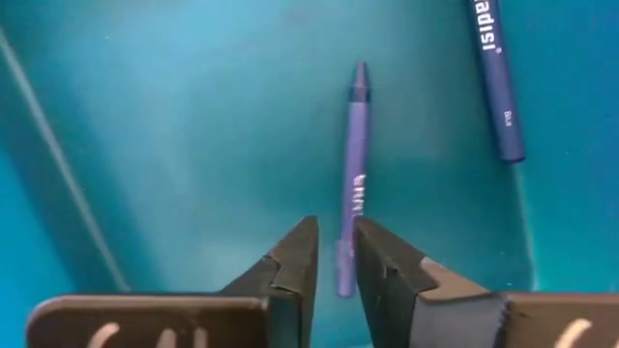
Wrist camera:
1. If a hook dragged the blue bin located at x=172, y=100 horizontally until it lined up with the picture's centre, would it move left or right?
right
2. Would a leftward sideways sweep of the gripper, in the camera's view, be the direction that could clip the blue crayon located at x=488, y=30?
no
